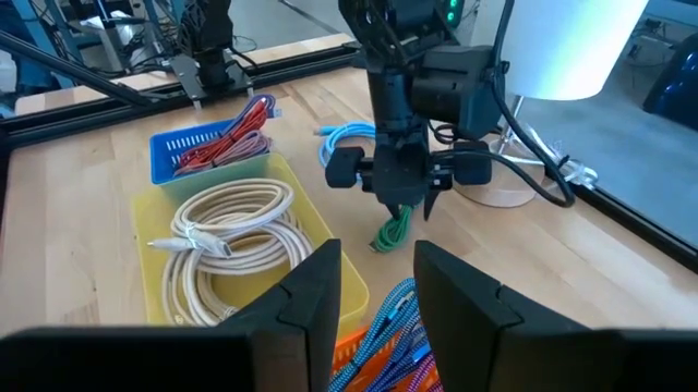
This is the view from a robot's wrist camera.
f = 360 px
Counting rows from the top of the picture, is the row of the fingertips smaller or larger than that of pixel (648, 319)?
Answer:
smaller
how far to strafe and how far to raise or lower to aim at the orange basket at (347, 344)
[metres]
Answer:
left by 0.01 and down by 0.17
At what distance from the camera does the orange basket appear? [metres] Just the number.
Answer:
0.31
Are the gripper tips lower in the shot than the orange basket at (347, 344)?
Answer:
no
